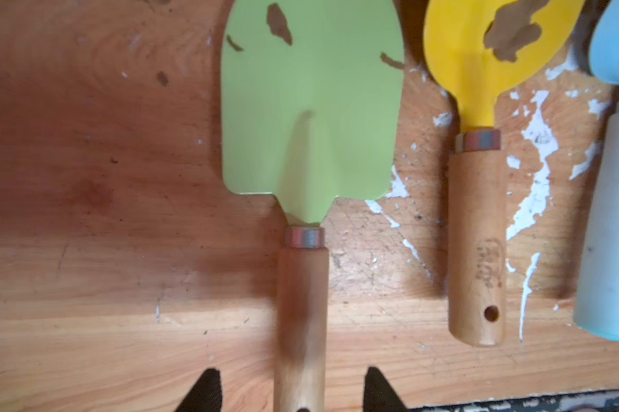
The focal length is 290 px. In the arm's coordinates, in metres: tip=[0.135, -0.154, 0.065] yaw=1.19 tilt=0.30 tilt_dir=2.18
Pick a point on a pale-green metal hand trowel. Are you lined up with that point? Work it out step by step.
Pale-green metal hand trowel: pixel (311, 100)
Going straight down, the gripper lands at: (274, 324)
Offset right in the image ≈ 0.019 m
Offset up in the image ≈ 0.089 m
Image right, in the arm's axes = (cos(yaw), sin(yaw)) = (cos(1.19), sin(1.19)) = (0.372, 0.928)
Image up, in the arm's axes = (-sin(yaw), cos(yaw)) = (-0.928, 0.372)
Move = offset right · image right + offset up · image up = 0.019 · (0.372, 0.928) + 0.089 · (-0.928, 0.372) = (-0.076, 0.051) m
Target = tip + move = (0.135, -0.154) + (-0.076, 0.051) = (0.059, -0.103) m
Length of the move = √((-0.076)² + 0.051²) = 0.092 m
Lined up (within 0.02 m)? 0.092 ≥ 0.02, so no
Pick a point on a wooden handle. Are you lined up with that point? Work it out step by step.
Wooden handle: pixel (477, 226)
Going straight down, the gripper lands at: (274, 324)
Offset right in the image ≈ 0.087 m
Offset up in the image ≈ 0.039 m
Image right, in the arm's axes = (cos(yaw), sin(yaw)) = (cos(1.19), sin(1.19)) = (0.372, 0.928)
Image up, in the arm's axes = (-sin(yaw), cos(yaw)) = (-0.928, 0.372)
Move = offset right · image right + offset up · image up = 0.087 · (0.372, 0.928) + 0.039 · (-0.928, 0.372) = (-0.004, 0.095) m
Target = tip + move = (0.135, -0.154) + (-0.004, 0.095) = (0.131, -0.059) m
Length of the move = √((-0.004)² + 0.095²) = 0.095 m
Lined up (within 0.02 m)? 0.095 ≥ 0.02, so no
